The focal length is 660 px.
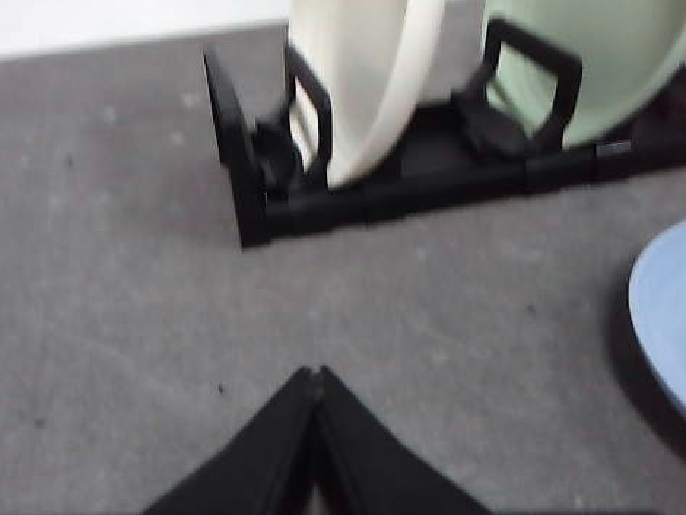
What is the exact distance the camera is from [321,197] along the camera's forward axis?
36.3 cm

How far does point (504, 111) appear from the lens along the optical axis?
44.4 centimetres

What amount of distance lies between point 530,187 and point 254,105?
0.780ft

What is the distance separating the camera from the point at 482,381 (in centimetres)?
27.8

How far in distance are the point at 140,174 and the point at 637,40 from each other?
1.013ft

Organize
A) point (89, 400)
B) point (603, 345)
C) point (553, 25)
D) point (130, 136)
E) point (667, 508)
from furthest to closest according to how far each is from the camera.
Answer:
point (130, 136) > point (553, 25) > point (603, 345) > point (89, 400) > point (667, 508)

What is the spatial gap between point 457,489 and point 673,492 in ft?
0.605

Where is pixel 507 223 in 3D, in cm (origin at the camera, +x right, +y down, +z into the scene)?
(9.1, -1.9, 37.4)

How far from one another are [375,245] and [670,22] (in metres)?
0.186

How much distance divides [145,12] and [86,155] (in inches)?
11.09

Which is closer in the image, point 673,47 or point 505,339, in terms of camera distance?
point 505,339

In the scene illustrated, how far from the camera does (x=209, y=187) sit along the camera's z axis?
1.370 feet

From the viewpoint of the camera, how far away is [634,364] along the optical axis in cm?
28.4

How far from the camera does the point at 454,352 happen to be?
29.2cm

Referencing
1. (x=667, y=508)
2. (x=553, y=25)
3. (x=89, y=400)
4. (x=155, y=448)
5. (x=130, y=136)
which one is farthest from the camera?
(x=130, y=136)

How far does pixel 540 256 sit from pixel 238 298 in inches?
6.17

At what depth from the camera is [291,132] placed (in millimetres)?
424

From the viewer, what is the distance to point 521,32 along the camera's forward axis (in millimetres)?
411

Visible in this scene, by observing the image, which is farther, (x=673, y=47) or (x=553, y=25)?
(x=553, y=25)

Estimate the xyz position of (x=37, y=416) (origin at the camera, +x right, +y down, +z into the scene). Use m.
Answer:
(-0.125, 0.065, 0.267)

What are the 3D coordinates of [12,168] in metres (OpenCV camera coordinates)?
(-0.226, -0.061, 0.446)

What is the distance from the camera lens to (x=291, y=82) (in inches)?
16.67

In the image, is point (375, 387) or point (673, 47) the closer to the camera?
point (375, 387)
